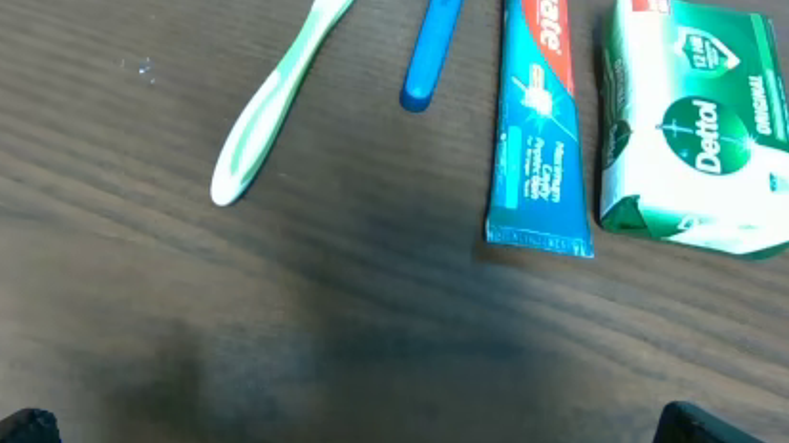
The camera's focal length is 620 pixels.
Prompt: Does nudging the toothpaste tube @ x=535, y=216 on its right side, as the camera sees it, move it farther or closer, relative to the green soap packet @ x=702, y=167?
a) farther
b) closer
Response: a

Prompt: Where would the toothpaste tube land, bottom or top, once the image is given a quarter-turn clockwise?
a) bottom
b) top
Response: a

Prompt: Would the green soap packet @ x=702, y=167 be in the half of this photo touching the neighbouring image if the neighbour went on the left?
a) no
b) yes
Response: a

